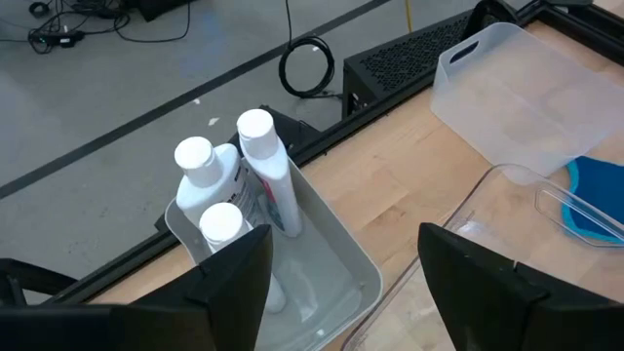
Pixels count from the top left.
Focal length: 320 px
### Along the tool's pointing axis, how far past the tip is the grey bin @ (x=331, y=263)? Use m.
0.205 metres

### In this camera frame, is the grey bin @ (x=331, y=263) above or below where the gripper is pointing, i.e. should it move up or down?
down

